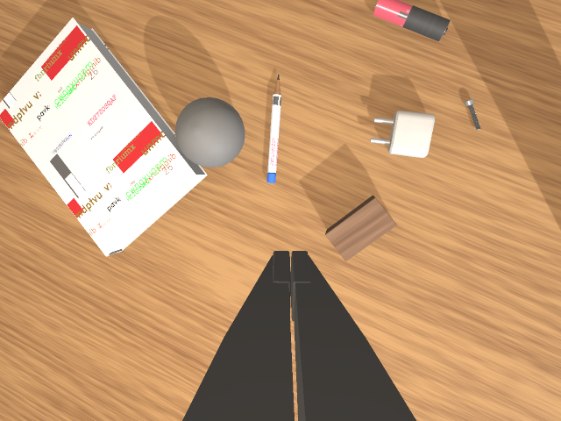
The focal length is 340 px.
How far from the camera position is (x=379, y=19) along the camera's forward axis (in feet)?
1.061

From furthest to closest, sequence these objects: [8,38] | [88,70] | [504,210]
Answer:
[8,38], [88,70], [504,210]

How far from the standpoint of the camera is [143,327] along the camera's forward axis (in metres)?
0.413

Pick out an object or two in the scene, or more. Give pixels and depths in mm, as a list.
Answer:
- plug (408, 133): 306 mm
- ball (209, 132): 302 mm
- bolt (472, 113): 312 mm
- block (359, 228): 318 mm
- book (97, 139): 364 mm
- battery (412, 18): 302 mm

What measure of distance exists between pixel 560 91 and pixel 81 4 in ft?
1.613

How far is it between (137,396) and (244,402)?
1.430 feet

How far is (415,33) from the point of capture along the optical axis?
31.9 cm

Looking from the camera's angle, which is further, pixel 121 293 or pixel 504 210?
pixel 121 293

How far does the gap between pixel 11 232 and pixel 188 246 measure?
242 millimetres

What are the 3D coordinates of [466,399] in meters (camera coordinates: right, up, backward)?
(0.190, -0.193, -0.349)

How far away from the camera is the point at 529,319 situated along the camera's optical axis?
0.328 meters

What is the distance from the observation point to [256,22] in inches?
13.61

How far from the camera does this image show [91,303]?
1.391ft

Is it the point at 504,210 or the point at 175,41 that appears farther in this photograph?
the point at 175,41

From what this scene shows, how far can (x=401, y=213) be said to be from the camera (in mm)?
340

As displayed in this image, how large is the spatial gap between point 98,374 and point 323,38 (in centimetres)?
47.7

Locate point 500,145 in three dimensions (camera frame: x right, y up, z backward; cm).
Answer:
(20.3, 6.1, -31.6)

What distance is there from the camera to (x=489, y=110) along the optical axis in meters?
0.314
